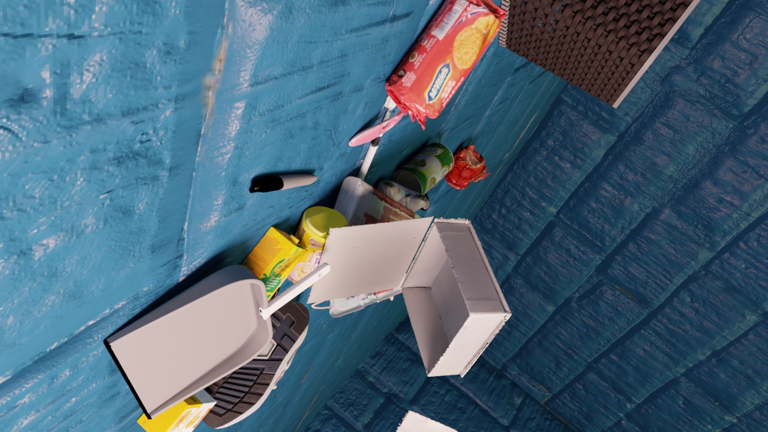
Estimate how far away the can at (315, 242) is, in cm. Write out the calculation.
Edge pixels: (338, 211), (288, 279)
Real size across the view: about 11.7 cm
Size in pixels = sqrt((338 - 288)^2 + (279 - 211)^2) = 84 px
Focal length: about 550 px
Depth = focal length * real size / size in pixels = 550 * 11.7 / 84 = 76.6 cm
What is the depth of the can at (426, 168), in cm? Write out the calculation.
Edge pixels: (404, 187), (447, 147)
Real size across the view: about 11.0 cm
Size in pixels = sqrt((447 - 404)^2 + (187 - 147)^2) = 59 px
Depth = focal length * real size / size in pixels = 550 * 11.0 / 59 = 102.5 cm
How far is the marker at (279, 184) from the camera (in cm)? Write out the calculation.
Edge pixels: (250, 185), (317, 177)
Real size across the view: about 7.6 cm
Size in pixels = sqrt((317 - 250)^2 + (185 - 177)^2) = 67 px
Depth = focal length * real size / size in pixels = 550 * 7.6 / 67 = 62.4 cm
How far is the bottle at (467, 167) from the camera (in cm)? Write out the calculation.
Edge pixels: (444, 178), (484, 158)
Real size across the view: about 11.1 cm
Size in pixels = sqrt((484 - 444)^2 + (178 - 158)^2) = 45 px
Depth = focal length * real size / size in pixels = 550 * 11.1 / 45 = 135.7 cm
